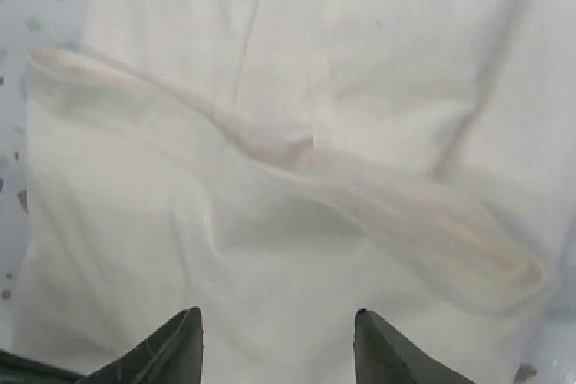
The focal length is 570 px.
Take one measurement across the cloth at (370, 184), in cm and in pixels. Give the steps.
Actual size: about 24.9 cm
Endpoints: (33, 54), (559, 258)
Apparent size = sqrt((559 - 33)^2 + (258 - 54)^2) = 564 px
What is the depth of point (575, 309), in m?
0.228
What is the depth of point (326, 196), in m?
0.225
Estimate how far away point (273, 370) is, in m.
0.267
